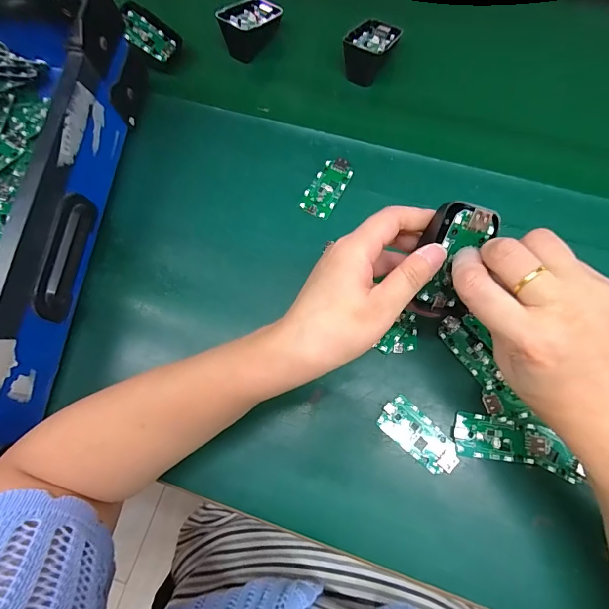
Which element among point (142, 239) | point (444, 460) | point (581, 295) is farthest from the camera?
point (142, 239)

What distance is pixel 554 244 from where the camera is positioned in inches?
7.40

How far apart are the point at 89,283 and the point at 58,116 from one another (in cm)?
13.6

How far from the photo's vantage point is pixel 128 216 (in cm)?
36.4

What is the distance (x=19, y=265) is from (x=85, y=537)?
186 millimetres

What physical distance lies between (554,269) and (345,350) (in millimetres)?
110

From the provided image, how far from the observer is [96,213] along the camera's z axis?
339mm

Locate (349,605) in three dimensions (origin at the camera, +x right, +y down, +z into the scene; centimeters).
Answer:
(3.4, 22.5, 27.7)

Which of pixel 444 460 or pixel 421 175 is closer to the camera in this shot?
pixel 444 460

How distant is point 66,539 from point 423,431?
0.238m

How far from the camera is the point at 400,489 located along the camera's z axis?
282mm

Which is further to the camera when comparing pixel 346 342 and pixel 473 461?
pixel 473 461

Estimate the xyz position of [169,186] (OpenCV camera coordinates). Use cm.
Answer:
(-13.3, -11.7, 36.9)

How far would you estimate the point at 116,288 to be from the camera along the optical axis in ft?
1.113

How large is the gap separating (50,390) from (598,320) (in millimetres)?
380

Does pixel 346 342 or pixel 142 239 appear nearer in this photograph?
pixel 346 342

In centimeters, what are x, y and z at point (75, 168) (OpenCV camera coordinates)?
(-18.9, -11.2, 31.0)

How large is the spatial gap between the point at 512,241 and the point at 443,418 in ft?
0.525

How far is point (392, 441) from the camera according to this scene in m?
0.290

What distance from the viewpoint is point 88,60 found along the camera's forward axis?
308 mm

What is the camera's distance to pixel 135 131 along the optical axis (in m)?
0.383

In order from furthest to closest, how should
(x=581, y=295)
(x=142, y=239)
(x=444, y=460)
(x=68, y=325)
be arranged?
(x=142, y=239)
(x=68, y=325)
(x=444, y=460)
(x=581, y=295)

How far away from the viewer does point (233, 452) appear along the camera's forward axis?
0.284 meters
